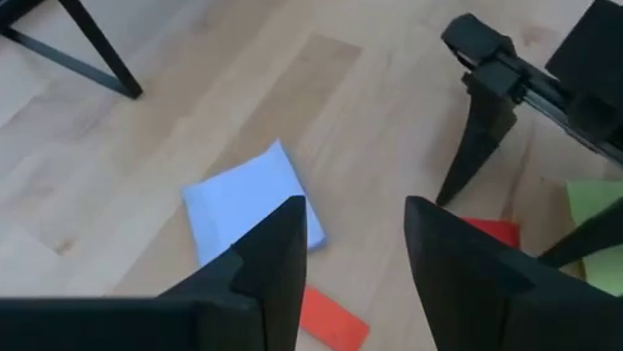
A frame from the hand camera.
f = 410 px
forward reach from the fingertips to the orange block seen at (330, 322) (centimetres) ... 7.5
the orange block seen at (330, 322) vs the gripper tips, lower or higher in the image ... lower
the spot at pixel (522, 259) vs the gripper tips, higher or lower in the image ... lower
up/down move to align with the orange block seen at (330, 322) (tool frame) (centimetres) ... down 10.8
